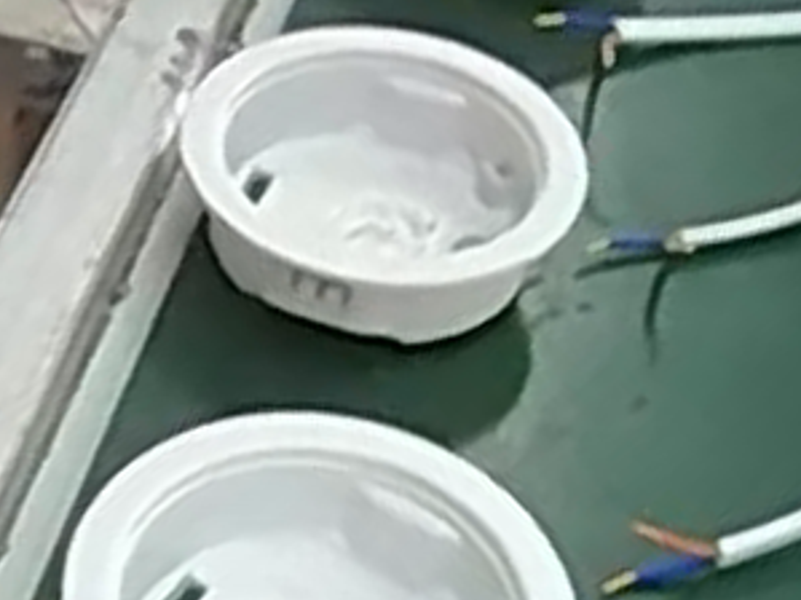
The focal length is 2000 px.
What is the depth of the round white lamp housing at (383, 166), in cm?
37.7
